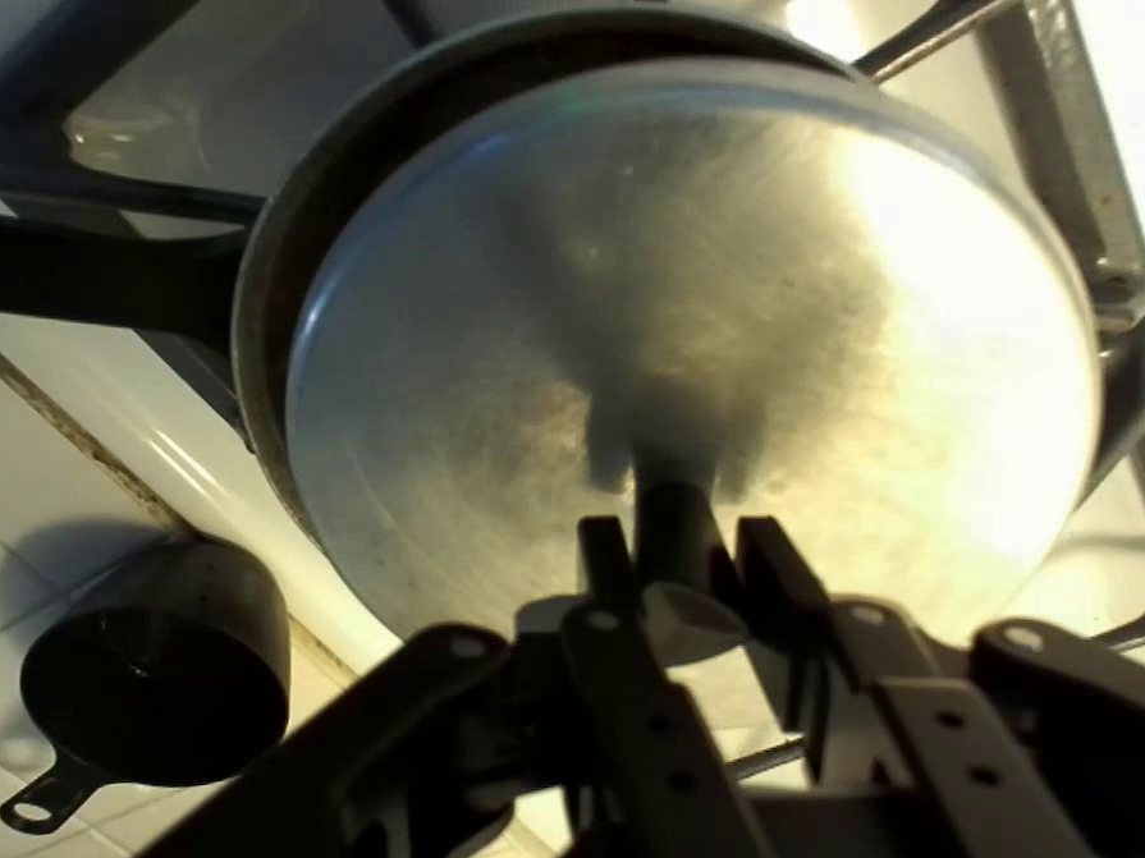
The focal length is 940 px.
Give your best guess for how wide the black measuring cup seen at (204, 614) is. 10cm
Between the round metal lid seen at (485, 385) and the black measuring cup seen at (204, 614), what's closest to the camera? The round metal lid
